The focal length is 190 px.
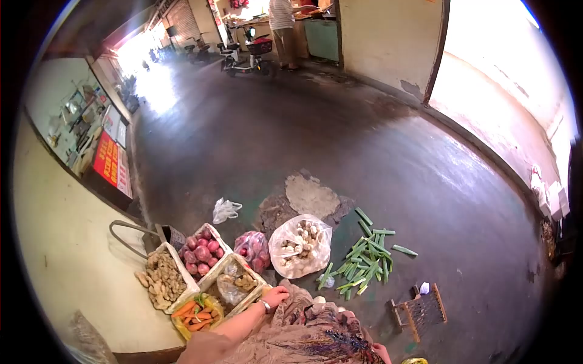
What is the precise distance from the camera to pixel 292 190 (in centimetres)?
152.1

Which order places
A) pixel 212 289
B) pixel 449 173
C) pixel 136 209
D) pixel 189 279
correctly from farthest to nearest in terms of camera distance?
pixel 136 209, pixel 449 173, pixel 212 289, pixel 189 279

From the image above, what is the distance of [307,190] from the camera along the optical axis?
1.518 metres

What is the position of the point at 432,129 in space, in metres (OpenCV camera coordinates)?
(1.460, -0.577, 1.588)

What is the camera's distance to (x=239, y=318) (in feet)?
1.320

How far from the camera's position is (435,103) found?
156.9 centimetres

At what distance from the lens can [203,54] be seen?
3769 mm

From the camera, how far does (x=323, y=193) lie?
1465 mm

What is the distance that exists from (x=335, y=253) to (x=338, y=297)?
318mm

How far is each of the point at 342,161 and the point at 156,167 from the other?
2.160 m

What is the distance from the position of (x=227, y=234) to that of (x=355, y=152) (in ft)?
4.293

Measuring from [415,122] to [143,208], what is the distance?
314.7cm

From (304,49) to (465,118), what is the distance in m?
2.387

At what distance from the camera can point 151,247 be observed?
1.084m

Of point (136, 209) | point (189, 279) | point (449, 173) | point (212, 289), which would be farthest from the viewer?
point (136, 209)

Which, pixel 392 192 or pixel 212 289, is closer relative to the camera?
pixel 212 289

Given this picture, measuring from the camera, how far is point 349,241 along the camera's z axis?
124.7 cm

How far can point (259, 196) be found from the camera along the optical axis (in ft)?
5.082

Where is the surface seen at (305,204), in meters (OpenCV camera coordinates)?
(0.053, 0.170, 1.443)

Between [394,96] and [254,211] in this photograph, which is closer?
[254,211]

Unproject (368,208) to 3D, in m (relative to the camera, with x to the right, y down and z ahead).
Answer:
(0.530, 0.196, 1.348)

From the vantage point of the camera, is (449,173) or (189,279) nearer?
(189,279)

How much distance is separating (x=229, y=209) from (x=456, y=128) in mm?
2528
